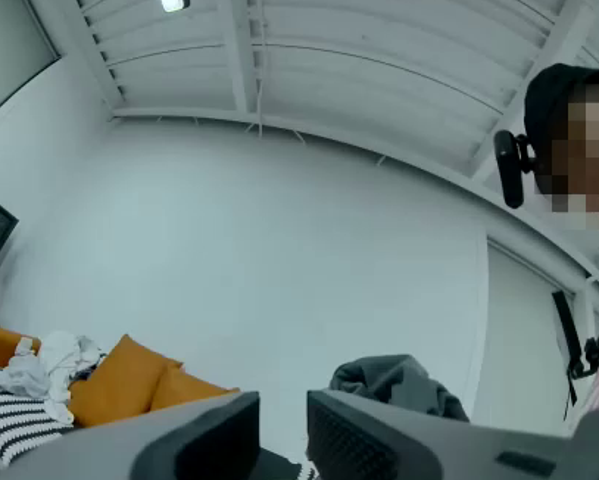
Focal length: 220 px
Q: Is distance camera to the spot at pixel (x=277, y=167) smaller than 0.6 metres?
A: no
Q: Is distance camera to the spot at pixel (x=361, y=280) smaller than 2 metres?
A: yes
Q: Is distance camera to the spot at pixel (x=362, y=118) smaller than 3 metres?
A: yes
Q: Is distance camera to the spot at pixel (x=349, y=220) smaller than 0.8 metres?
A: no
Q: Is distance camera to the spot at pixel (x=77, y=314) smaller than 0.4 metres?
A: no
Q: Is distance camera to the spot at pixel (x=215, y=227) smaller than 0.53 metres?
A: no
